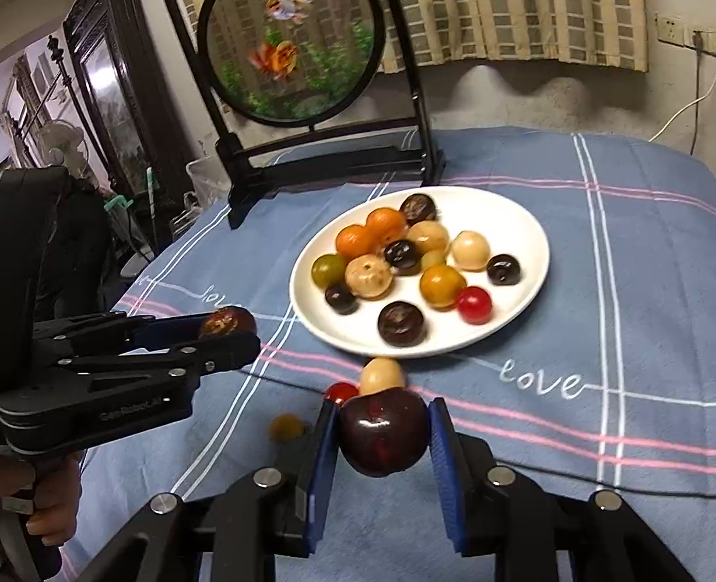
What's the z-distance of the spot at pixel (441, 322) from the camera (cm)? It's roughly 30.1 cm from the lens.
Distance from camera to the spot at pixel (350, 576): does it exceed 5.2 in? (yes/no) Yes.
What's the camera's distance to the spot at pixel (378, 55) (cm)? 40.0 cm.
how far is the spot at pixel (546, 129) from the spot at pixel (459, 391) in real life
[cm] About 101.1 cm.
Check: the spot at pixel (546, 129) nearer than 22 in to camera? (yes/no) No.
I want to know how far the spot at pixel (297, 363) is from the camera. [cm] Somewhere near 32.7 cm.
